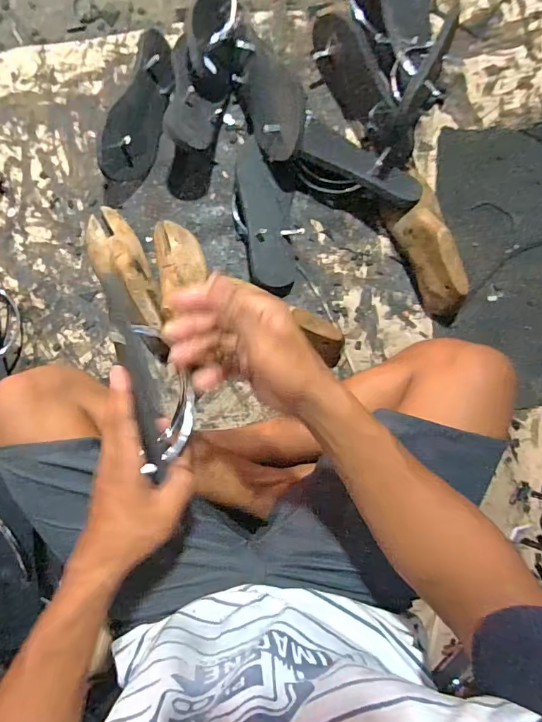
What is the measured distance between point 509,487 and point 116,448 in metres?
0.61

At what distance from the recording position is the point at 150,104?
68.2 cm

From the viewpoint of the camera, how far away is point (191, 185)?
0.70 metres

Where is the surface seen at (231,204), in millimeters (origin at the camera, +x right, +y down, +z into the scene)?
(-67, -241, 692)

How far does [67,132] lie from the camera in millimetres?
695

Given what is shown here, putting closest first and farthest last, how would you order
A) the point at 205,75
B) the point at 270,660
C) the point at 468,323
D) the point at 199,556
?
1. the point at 270,660
2. the point at 199,556
3. the point at 205,75
4. the point at 468,323

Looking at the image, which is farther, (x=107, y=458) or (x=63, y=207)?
(x=63, y=207)

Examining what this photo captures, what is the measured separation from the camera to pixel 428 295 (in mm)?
671

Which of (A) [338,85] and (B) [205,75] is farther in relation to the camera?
(A) [338,85]

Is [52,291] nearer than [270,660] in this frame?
No

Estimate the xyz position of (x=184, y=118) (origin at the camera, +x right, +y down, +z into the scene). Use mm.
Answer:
(-126, -334, 623)

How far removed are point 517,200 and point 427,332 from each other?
0.751ft

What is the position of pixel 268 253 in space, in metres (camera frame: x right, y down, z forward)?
(-0.008, -0.159, 0.666)

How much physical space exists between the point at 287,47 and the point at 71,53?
346mm

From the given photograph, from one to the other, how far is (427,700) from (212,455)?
1.137 feet

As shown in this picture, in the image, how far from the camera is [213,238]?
69.3cm

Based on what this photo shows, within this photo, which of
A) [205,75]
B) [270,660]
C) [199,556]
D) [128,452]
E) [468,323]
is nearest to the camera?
[270,660]

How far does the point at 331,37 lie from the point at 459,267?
387mm

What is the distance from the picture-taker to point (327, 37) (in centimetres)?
68.6

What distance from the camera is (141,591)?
1.409 feet

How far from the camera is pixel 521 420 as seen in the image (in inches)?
27.23

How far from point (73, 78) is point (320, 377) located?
0.69 m

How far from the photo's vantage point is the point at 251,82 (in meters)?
0.68
